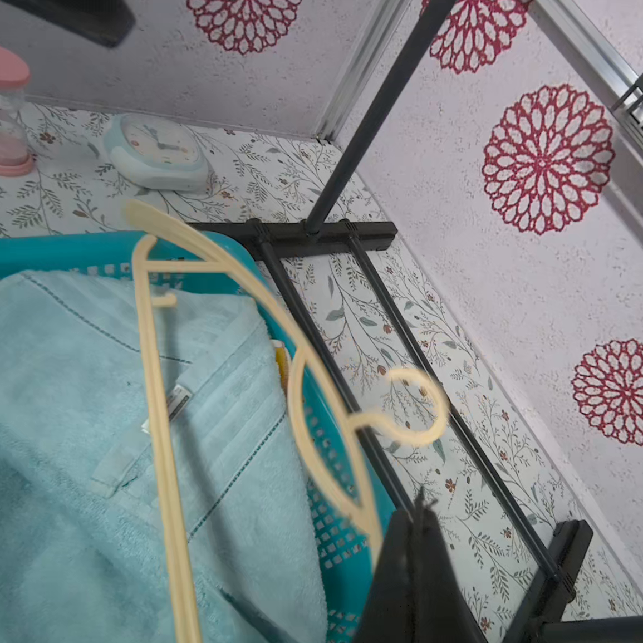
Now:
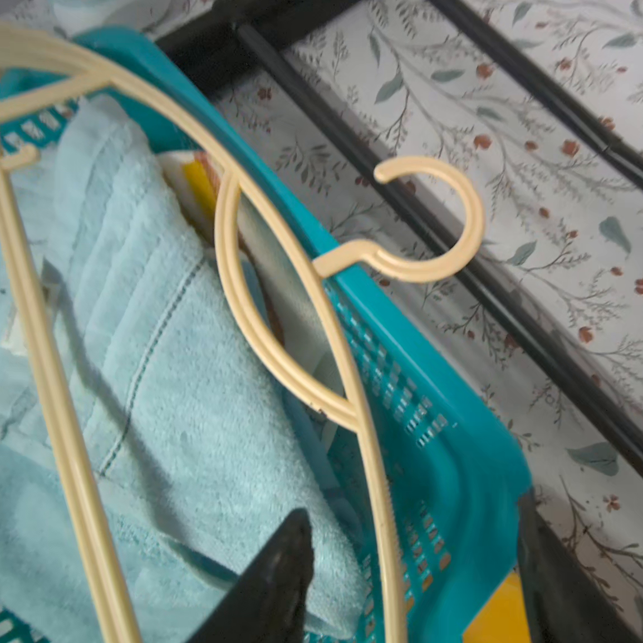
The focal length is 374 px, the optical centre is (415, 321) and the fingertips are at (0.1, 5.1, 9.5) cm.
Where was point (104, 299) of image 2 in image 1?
[229, 417]
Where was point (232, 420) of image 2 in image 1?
[288, 513]
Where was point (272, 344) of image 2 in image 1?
[321, 466]
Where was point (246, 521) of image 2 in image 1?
[282, 581]
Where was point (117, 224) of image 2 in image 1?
[247, 372]
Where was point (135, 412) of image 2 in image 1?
[227, 496]
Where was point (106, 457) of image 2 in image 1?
[195, 523]
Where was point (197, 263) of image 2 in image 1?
[283, 409]
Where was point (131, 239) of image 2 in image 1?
[255, 385]
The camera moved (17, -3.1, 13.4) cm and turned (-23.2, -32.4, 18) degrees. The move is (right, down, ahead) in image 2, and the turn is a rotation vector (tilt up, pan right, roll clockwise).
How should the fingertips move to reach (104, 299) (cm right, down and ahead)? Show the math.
Match in image 1: (229, 417)
Lens distortion: small
Corrected for the turn = (229, 417) rotated by (23.2, 32.4, -18) degrees = (466, 275)
Disparity in x = 466 - 104 = 362 px
Pixels from centre = 466 - 415 = 51 px
Depth = (focal length * move right - pixels from centre * move ahead) / disparity = (374 * 17 - 51 * 13.4) / 362 = (6358 - 683.4) / 362 = 5674.6 / 362 = 15.7 cm
Right of the camera = (x - centre x) * depth / focal length = (104 - 415) * 15.7 / 374 = -13.1 cm
Down from the camera = (y - centre y) * depth / focal length = (299 - 321) * 15.7 / 374 = -0.9 cm
Offset = (right, down, depth) - fingertips = (-13.1, -0.9, 15.7) - (0.1, 5.1, 9.5) = (-13.2, -6.0, 6.2) cm
Would the fingertips close on that exact spot? no
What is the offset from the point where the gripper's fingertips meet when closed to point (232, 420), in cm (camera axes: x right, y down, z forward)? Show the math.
Match in image 1: (288, 513)
Lens distortion: small
Corrected for the turn = (288, 513) rotated by (23.2, 32.4, -18) degrees = (544, 340)
Disparity in x = 544 - 232 = 312 px
Pixels from centre = 544 - 415 = 129 px
Depth = (focal length * move right - pixels from centre * move ahead) / disparity = (374 * 17 - 129 * 13.4) / 312 = (6358 - 1728.6) / 312 = 4629.4 / 312 = 14.8 cm
Right of the camera ~ -7.3 cm
Down from the camera ~ 3.7 cm
Offset = (right, down, depth) - fingertips = (-7.3, 3.7, 14.8) - (0.1, 5.1, 9.5) = (-7.4, -1.4, 5.3) cm
Would the fingertips close on that exact spot? no
